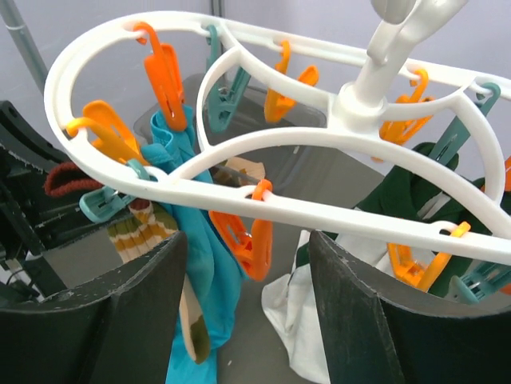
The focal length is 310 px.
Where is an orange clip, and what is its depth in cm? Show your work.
Location: (162, 64)
Endpoints: (149, 24), (182, 130)
Apparent span = √((182 - 149)² + (130 - 24)²) = 111 px
Physical span ≈ 7.4 cm
Depth = focal length × physical span / apparent span = 310 × 7.4 / 111 = 20.7 cm
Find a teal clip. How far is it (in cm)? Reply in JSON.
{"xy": [457, 135], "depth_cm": 22.7}
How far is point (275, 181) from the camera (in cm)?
79.3
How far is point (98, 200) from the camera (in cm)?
16.6
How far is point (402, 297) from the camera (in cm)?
7.5
